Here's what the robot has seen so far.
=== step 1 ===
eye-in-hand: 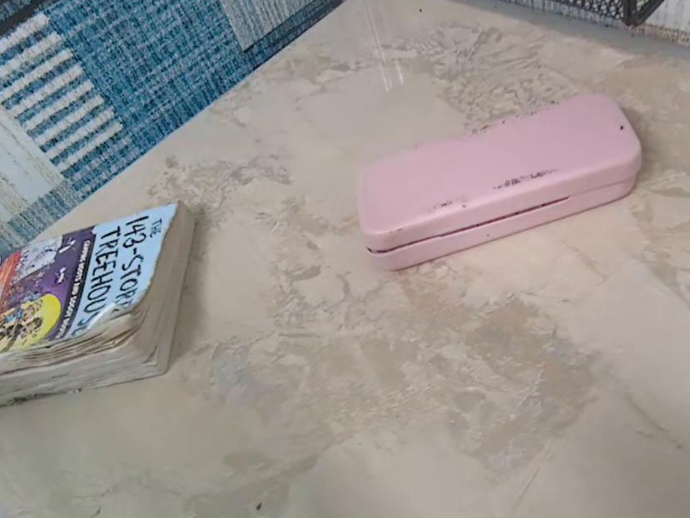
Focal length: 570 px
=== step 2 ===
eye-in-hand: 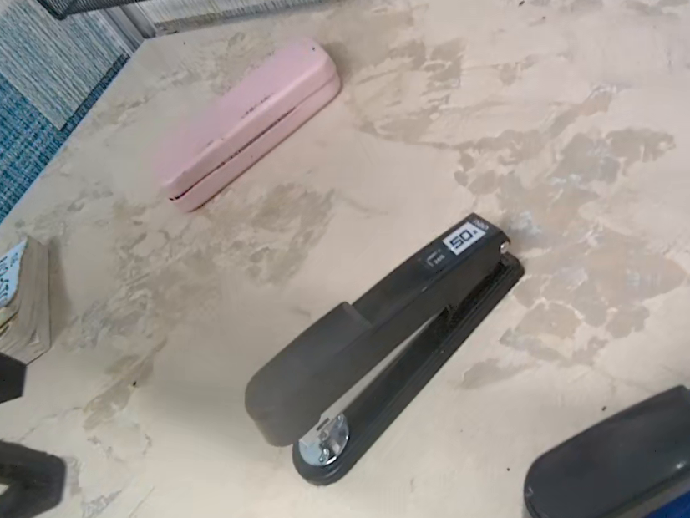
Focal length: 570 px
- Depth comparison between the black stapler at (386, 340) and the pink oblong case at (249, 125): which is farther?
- The pink oblong case
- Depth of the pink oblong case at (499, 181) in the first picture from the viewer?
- 12 inches
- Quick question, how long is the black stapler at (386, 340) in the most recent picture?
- 6 inches
